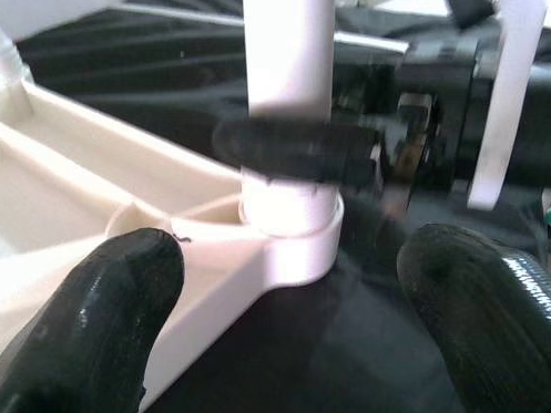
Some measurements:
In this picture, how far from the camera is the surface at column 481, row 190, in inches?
7 in
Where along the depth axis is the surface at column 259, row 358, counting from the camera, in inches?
9 in
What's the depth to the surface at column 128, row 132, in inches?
13 in
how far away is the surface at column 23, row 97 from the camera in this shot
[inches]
15 in
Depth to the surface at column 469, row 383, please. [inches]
3 in
